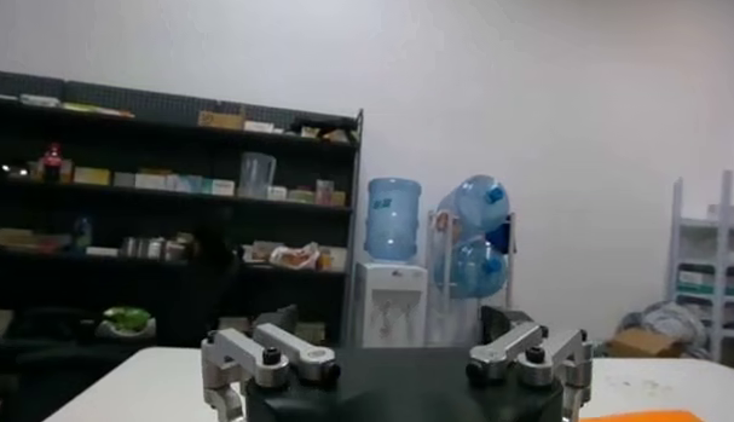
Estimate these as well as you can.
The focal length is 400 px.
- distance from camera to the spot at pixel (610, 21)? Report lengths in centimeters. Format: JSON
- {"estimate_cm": 251.9}
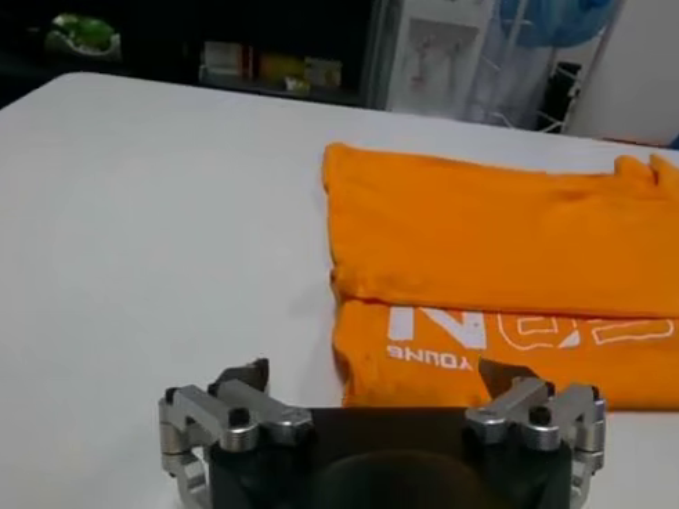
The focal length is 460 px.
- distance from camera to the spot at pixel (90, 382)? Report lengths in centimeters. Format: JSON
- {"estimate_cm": 21.6}
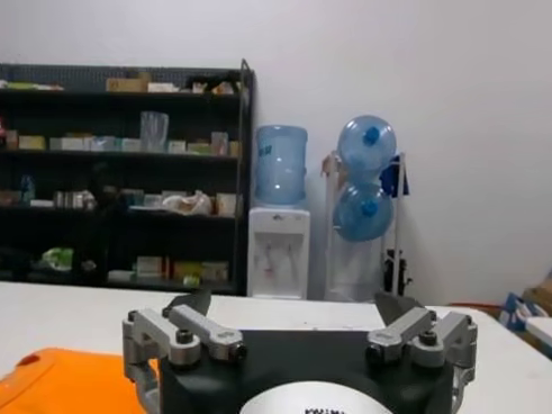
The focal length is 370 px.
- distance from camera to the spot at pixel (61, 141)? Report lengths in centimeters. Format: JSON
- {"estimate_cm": 204.2}
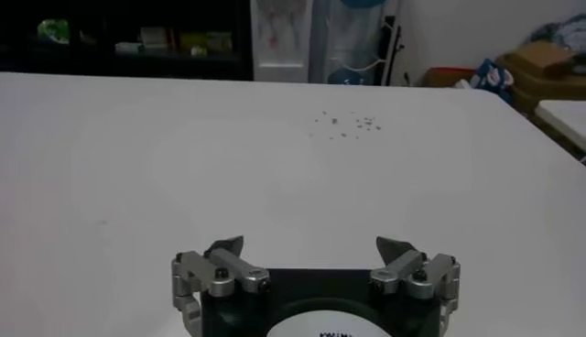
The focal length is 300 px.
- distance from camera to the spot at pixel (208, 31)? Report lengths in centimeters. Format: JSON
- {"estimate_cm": 174.4}
